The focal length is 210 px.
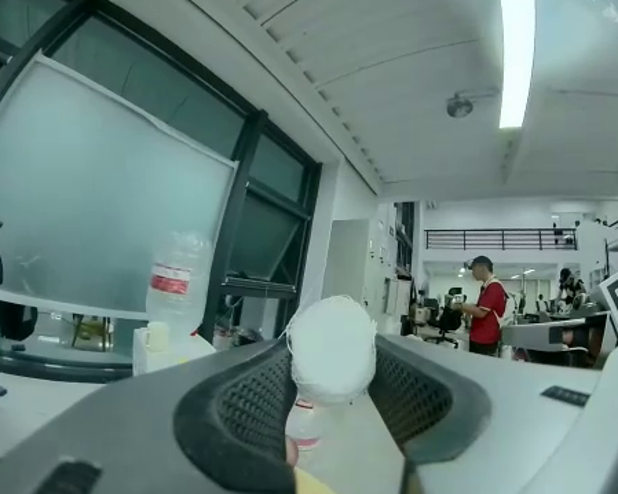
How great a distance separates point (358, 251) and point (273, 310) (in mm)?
1104

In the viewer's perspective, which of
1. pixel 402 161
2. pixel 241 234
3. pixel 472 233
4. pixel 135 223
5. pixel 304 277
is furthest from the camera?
pixel 472 233

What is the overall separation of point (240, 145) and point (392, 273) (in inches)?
86.13

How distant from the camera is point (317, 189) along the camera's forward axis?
225.0 cm

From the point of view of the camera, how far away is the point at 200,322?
85.5 cm

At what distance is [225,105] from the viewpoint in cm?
145.8

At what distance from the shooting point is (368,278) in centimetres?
177.2

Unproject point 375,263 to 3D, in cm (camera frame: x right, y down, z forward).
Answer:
(62.1, 15.9, 189.3)

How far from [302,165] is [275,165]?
0.408 metres

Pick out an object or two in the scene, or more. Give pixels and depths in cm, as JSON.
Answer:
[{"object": "bottle", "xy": [307, 424], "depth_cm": 102.2}]

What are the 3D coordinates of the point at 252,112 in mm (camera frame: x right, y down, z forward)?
(-506, -1164, 1583)

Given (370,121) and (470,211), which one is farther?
(470,211)

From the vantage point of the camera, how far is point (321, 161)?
2.270 meters

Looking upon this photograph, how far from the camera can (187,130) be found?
4.175ft

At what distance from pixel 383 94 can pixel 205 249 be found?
1850mm

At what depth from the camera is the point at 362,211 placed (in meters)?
2.684

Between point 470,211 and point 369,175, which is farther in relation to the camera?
point 470,211

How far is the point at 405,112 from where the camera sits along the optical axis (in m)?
1.619
